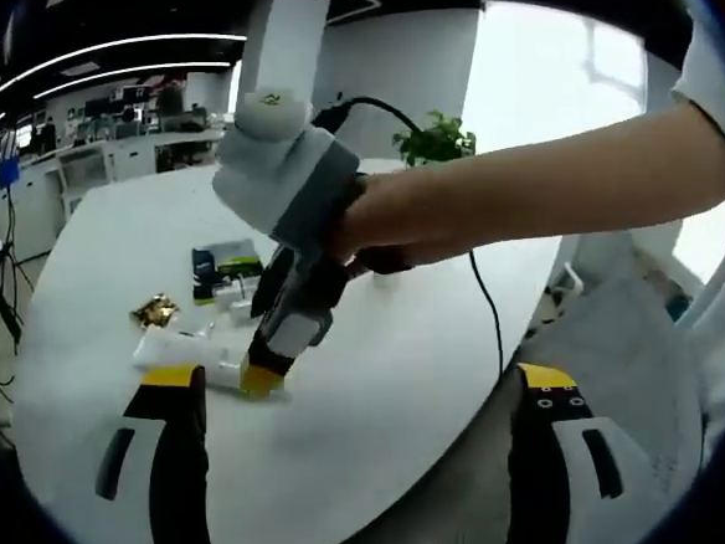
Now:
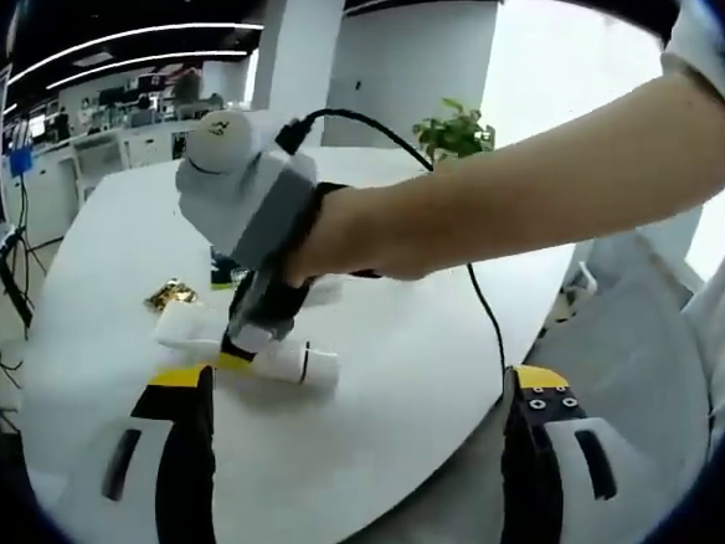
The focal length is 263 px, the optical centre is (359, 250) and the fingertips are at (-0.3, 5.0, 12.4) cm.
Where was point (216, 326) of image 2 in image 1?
[200, 340]
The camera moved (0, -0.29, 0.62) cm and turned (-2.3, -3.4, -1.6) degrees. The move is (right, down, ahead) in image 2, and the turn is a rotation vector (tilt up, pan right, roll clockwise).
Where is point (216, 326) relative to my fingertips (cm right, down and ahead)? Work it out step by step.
Same point in image 1: (200, 340)
Lens distortion: too large to triangulate
Depth ≈ 22.5 cm
Right of the camera ≈ -14.1 cm
Down from the camera ≈ 7.5 cm
Offset = (right, down, depth) − fingertips = (-14.1, 7.5, 22.5) − (-0.3, 5.0, 12.4) = (-13.8, 2.5, 10.1) cm
If I closed now, would that point be between the fingertips? no
